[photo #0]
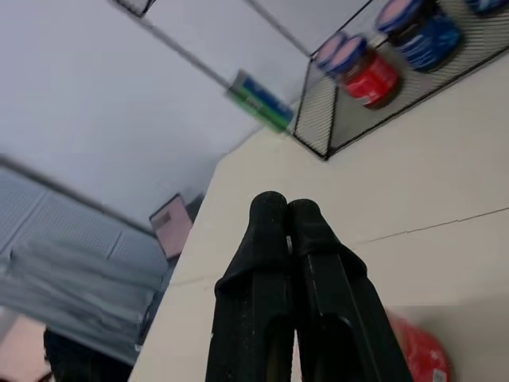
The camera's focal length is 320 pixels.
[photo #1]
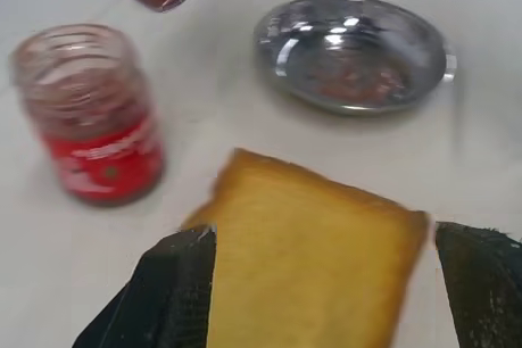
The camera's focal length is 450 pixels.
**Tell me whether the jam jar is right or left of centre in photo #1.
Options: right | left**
left

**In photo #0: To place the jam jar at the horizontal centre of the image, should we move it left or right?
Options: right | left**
left

